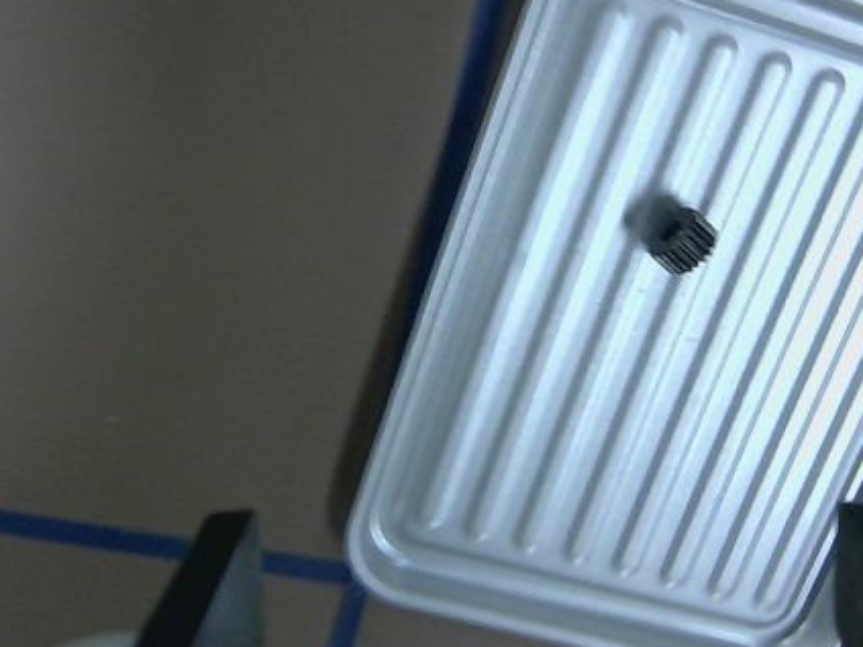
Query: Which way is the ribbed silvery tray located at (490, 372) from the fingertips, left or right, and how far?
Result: Left by 0.005 meters.
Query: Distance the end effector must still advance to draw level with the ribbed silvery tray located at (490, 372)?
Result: 0.180 meters.
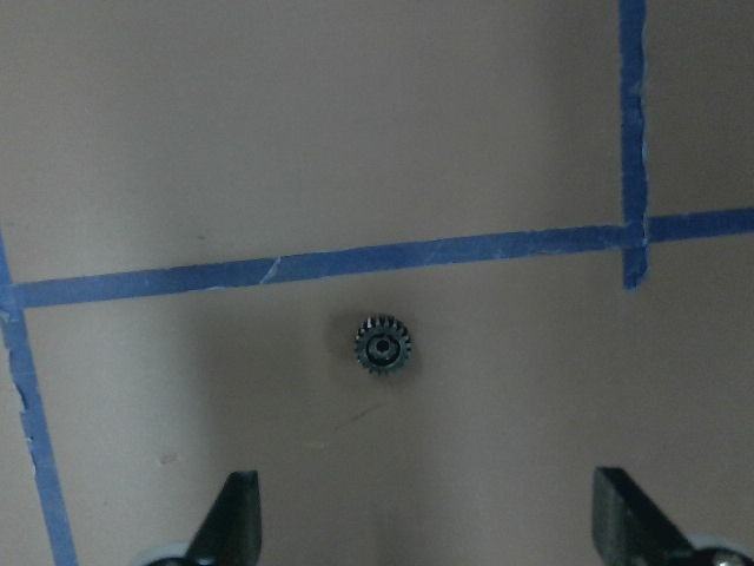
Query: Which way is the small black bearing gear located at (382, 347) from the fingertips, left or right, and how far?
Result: Left by 0.012 meters.
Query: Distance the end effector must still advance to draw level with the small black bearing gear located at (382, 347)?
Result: 0.055 meters.
